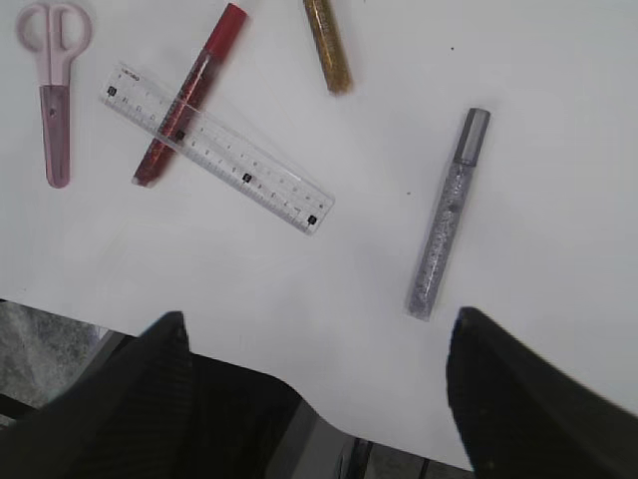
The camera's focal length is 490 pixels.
1. Is the gold glue located at [328, 45] sitting left or right of the fingertips?
[1] right [2] left
1
2. Can you confirm the jaws are lined up with the silver glue located at [449, 214] to within 0.05 m?
[1] No [2] Yes
1
3. What offset, measured in the gripper's frame, separates the fingertips from the red glue located at [190, 95]?
[1] right 0.08 m / up 0.02 m / forward 0.22 m [2] left 0.08 m / up 0.02 m / forward 0.22 m
2
4. Vertical offset of the gold glue located at [328, 45] w.r.t. gripper axis, end-effector frame.
[1] up 0.05 m [2] down 0.05 m
1
5. What's the approach distance from the fingertips to the gold glue located at [328, 45]?
[1] 0.21 m [2] 0.12 m
1
